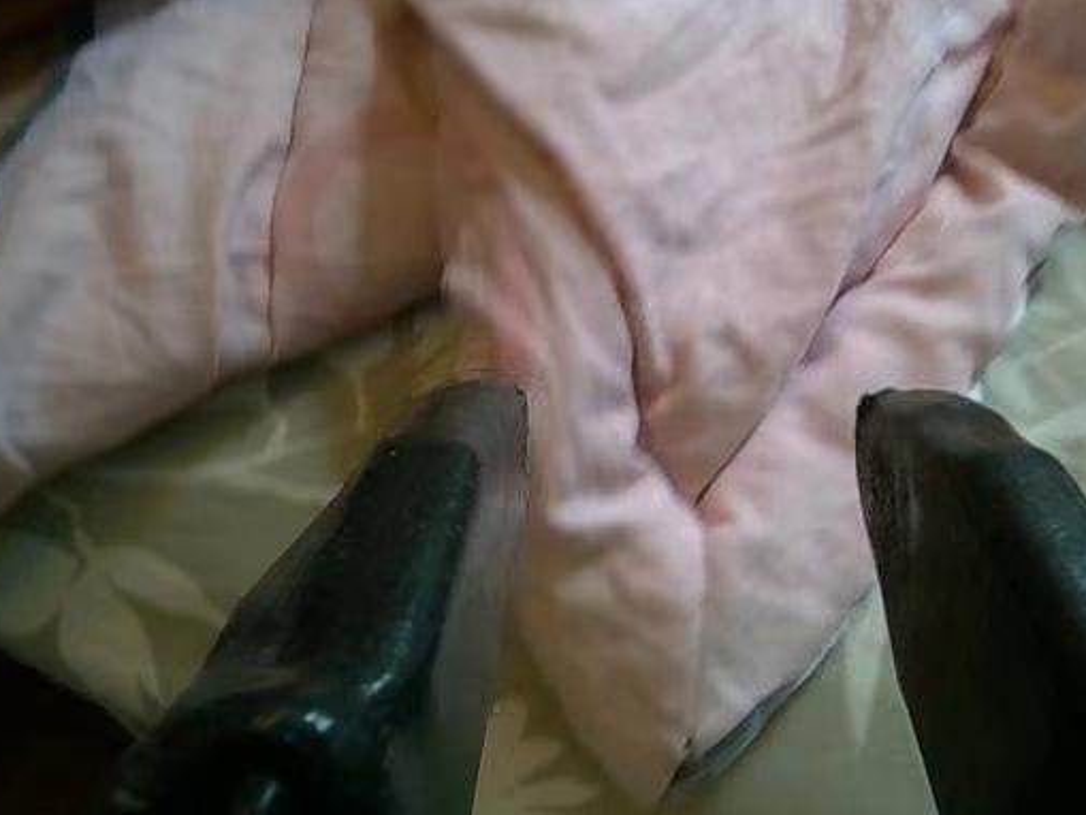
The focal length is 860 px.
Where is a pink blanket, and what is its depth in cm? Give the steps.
Position in the image: (732, 137)
Endpoints: (125, 9), (989, 356)
Apparent size = sqrt((989 - 125)**2 + (356 - 9)**2) = 931 px
Physical size ~ 26.2 cm
Depth = focal length * physical size / apparent size = 860 * 26.2 / 931 = 24.2 cm
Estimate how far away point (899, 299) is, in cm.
23.8
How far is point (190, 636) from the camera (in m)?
0.228
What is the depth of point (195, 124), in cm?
22.2
